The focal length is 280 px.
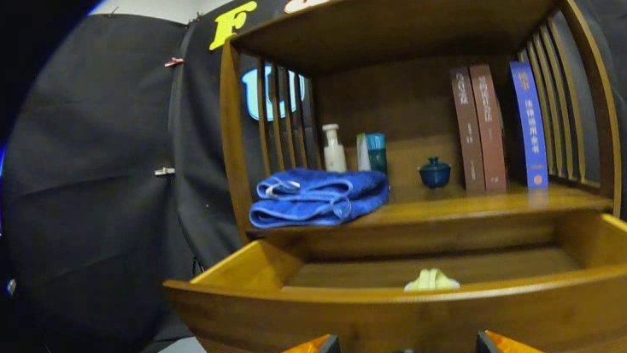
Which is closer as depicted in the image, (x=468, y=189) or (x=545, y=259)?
(x=545, y=259)

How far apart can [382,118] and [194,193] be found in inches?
41.21

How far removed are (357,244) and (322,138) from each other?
35.7cm

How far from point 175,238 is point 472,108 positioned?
4.712ft

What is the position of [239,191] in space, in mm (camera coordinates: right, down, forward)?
(-116, 23, 427)

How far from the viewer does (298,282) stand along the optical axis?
0.428 m

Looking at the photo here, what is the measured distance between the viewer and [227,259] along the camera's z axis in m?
0.350

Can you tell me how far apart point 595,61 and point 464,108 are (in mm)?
260

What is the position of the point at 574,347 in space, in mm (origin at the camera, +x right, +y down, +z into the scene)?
(175, 136, 94)

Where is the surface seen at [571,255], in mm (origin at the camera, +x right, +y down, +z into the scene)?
(362, 119, 256)

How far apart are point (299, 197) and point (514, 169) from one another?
43.4 centimetres

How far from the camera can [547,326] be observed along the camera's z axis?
10.4cm

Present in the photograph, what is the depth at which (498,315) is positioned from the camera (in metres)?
0.117

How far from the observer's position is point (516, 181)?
43.0 centimetres

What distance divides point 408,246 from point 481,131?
0.268 metres

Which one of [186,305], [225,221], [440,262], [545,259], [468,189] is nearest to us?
[186,305]

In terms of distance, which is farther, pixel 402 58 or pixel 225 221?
pixel 225 221

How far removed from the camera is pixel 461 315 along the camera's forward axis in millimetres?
127

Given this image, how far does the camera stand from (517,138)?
422 millimetres

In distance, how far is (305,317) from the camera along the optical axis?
17.3 cm

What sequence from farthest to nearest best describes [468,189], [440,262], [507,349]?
[468,189], [440,262], [507,349]

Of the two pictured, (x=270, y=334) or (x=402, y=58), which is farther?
(x=402, y=58)

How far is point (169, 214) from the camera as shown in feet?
4.300
